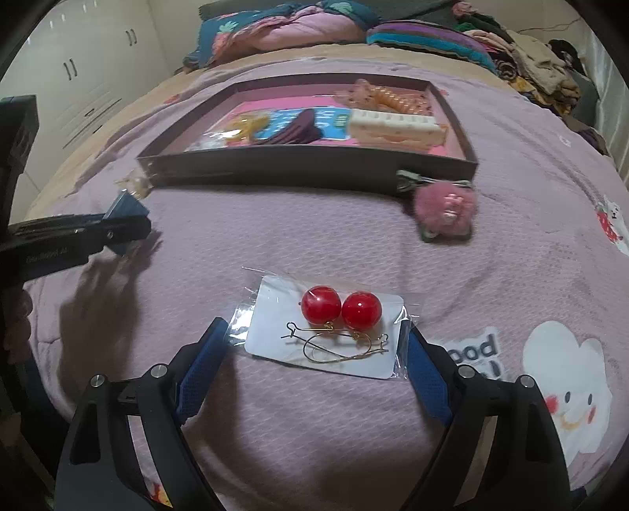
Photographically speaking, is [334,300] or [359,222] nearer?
[334,300]

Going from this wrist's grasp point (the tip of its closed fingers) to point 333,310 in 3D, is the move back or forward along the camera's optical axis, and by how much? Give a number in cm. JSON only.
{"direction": "back", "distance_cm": 2.9}

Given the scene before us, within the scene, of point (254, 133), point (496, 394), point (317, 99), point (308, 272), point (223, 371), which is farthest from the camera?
point (317, 99)

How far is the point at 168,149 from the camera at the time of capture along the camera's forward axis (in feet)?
0.74

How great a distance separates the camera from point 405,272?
12.4 centimetres

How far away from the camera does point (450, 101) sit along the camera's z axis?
0.856 feet

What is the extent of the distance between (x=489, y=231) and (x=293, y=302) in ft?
0.44

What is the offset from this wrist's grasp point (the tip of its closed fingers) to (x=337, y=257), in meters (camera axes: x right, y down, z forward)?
(0.013, -0.037, 0.005)

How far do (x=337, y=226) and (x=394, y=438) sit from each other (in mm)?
121

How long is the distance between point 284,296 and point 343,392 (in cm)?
5.3

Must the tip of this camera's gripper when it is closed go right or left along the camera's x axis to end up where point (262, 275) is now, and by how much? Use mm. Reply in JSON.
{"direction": "left", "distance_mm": 29}

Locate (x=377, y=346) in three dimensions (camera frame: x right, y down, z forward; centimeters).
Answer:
(3.0, 4.0, 10.1)

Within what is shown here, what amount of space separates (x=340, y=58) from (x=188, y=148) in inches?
19.19

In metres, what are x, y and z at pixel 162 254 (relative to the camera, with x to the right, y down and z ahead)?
(-0.110, -0.003, 0.153)

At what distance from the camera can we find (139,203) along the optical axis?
0.15 m

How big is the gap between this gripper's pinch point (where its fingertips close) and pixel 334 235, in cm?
5.3

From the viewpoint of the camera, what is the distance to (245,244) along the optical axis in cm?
14.6

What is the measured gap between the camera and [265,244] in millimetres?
145

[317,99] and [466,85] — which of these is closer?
[317,99]

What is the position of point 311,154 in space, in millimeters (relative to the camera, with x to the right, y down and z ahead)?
(-1, -67, 145)

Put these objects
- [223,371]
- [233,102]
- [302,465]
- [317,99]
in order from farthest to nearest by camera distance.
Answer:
1. [233,102]
2. [317,99]
3. [223,371]
4. [302,465]

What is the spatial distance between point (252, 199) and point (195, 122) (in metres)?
0.19

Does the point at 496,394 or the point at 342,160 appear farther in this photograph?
the point at 342,160

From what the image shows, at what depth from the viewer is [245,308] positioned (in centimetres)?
12.2

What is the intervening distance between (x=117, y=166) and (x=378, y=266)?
1.393 feet

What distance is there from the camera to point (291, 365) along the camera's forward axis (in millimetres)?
103

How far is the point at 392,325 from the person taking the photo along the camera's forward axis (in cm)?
10.6
